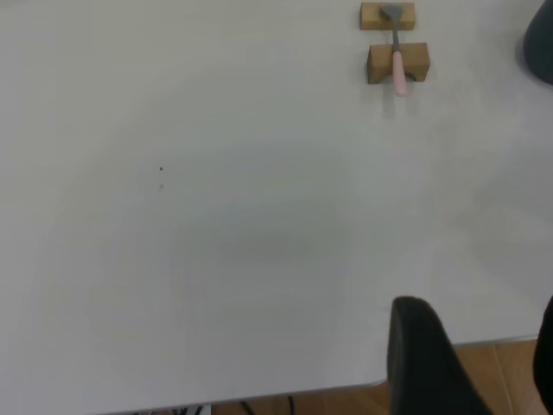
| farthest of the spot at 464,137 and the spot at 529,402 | the spot at 529,402 |
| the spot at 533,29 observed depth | 22.3 inches |
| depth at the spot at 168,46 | 24.6 inches |
